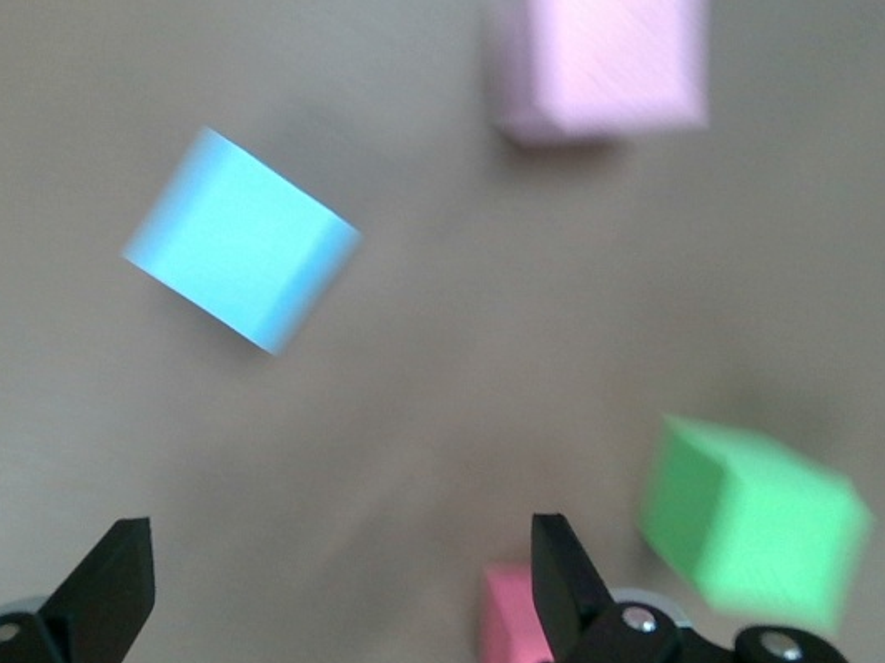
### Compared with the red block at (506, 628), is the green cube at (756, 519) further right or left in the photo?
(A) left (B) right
B

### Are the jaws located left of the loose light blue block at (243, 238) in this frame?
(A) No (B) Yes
A

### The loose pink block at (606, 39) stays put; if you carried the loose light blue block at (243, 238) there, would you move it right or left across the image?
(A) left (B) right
B

